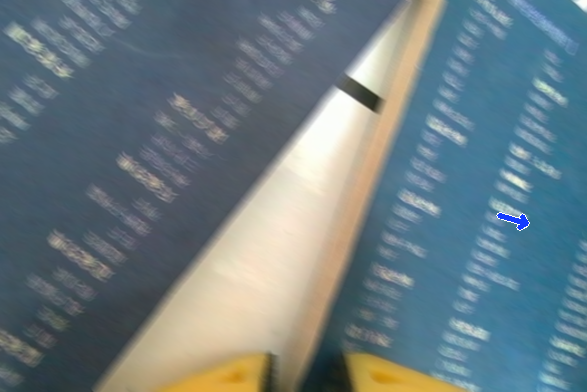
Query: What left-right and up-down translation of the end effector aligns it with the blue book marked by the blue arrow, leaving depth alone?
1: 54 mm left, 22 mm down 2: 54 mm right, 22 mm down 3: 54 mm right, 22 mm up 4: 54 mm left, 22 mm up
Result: 3: 54 mm right, 22 mm up
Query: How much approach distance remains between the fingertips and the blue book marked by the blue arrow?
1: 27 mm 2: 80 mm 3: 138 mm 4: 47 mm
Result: 1: 27 mm
